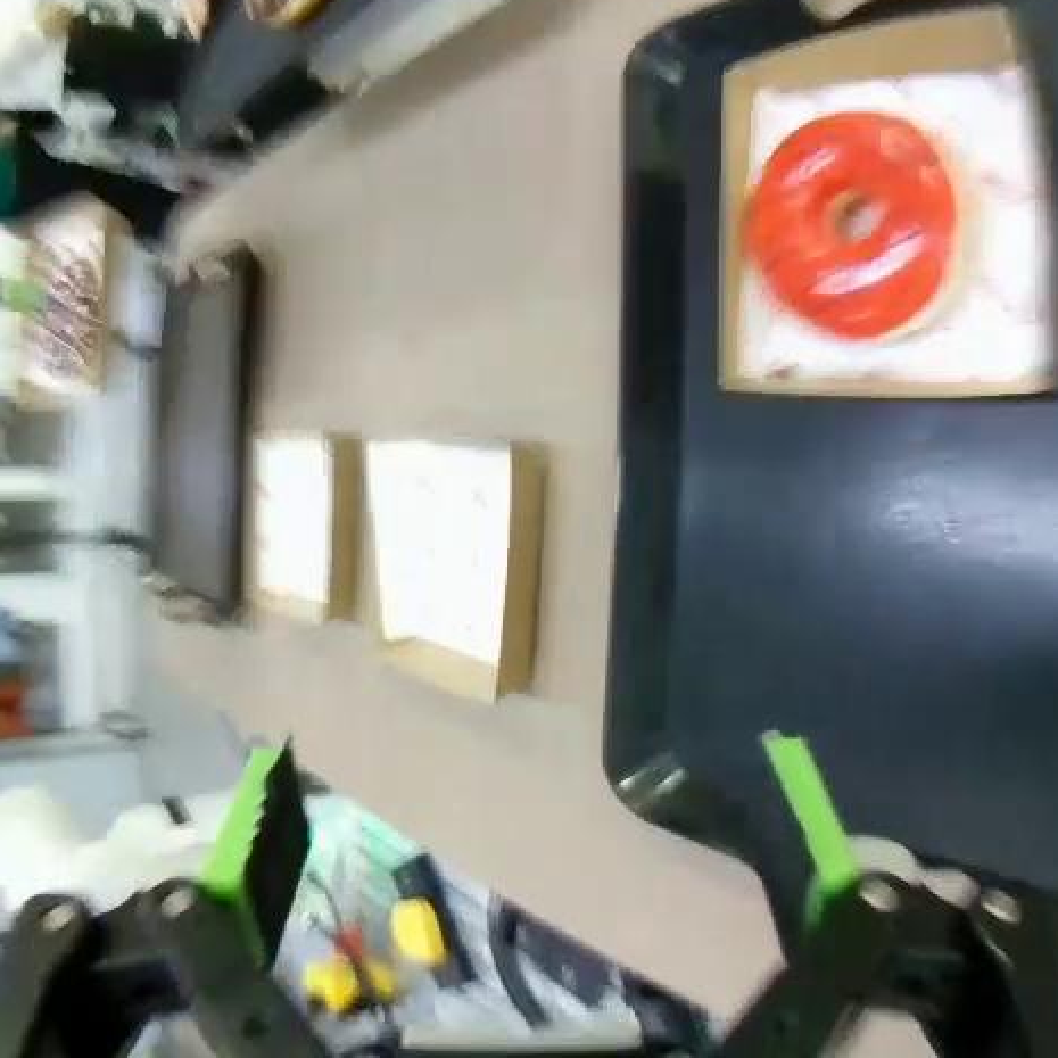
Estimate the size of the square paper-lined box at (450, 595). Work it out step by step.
Real span ≈ 14.4 cm
Edge pixels: (447, 687), (457, 443)
Span in pixels = √((457 − 447)² + (687 − 443)²) = 244 px
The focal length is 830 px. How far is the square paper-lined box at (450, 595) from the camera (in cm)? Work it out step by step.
Distance from the camera = focal length × real span ÷ span in pixels = 830 × 14.4 ÷ 244 = 49.0 cm
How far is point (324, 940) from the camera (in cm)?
87.7
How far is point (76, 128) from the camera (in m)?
2.252
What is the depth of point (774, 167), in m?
0.288
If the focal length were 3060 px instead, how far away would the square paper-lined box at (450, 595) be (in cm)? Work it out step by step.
Distance from the camera = focal length × real span ÷ span in pixels = 3060 × 14.4 ÷ 244 = 180.6 cm
